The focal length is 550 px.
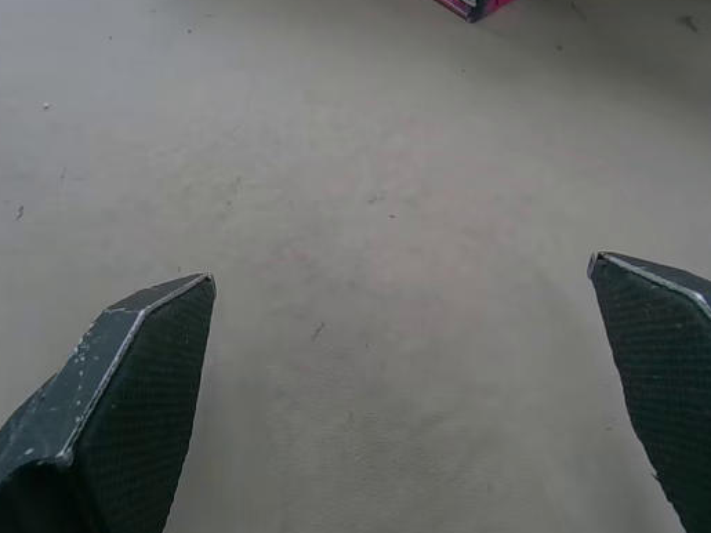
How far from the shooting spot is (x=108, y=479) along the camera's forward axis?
0.204 feet

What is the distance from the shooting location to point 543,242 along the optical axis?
0.437ft

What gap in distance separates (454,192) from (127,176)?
0.083 metres

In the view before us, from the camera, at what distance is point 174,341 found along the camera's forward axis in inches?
3.29

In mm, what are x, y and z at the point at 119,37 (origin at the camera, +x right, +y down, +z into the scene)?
(-70, -68, 160)

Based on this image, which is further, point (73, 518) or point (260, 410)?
point (260, 410)

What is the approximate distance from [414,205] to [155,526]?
0.300 feet

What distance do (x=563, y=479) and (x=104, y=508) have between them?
80 millimetres

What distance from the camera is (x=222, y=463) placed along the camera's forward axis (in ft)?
0.331

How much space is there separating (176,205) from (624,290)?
0.100 metres

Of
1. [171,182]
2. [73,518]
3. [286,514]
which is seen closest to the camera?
[73,518]

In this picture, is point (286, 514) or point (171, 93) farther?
point (171, 93)

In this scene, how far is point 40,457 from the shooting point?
5.6 cm

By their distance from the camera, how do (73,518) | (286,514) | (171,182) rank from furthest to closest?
(171,182), (286,514), (73,518)

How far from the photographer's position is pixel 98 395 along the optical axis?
0.062 m

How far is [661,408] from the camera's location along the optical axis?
7.9 cm

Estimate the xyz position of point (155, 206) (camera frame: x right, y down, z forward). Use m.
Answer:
(-0.049, -0.015, 0.132)

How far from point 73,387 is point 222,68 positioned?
0.389 ft

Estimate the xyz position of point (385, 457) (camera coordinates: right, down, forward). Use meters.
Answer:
(0.006, 0.036, 0.104)

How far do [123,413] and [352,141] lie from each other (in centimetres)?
10.0

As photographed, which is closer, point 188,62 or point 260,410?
point 260,410

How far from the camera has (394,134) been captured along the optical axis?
14.9 cm

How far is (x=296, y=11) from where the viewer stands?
174 mm
